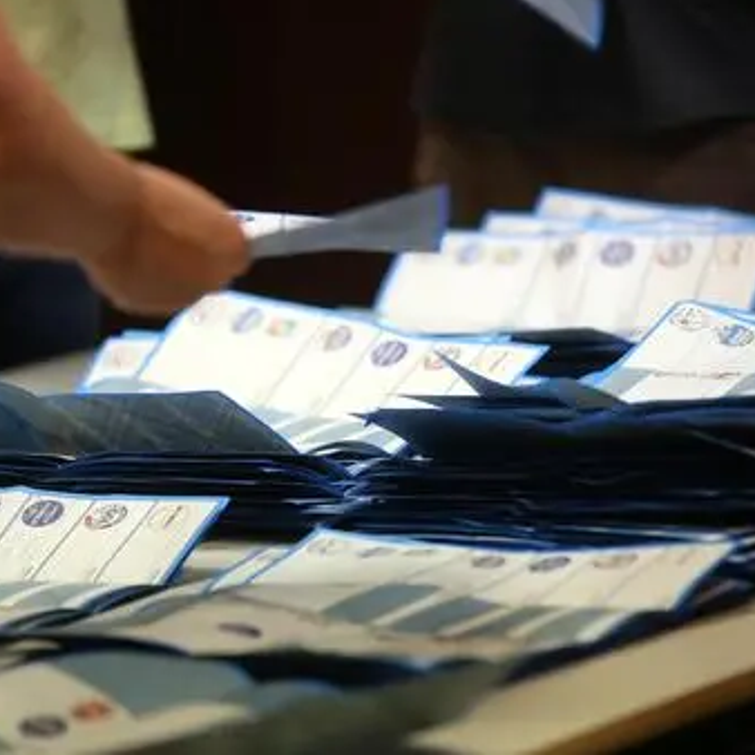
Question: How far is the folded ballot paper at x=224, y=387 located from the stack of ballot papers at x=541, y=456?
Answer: Close to 43 centimeters.

